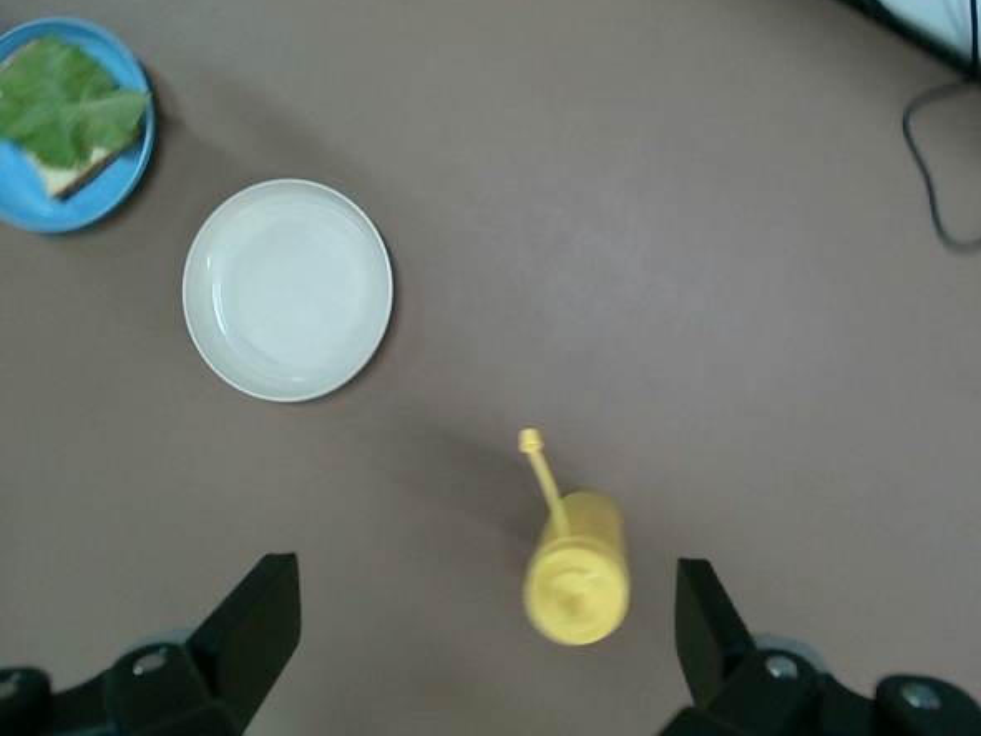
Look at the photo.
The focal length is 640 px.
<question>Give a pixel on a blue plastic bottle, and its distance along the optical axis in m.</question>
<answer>not found</answer>
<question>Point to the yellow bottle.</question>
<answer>column 573, row 572</answer>
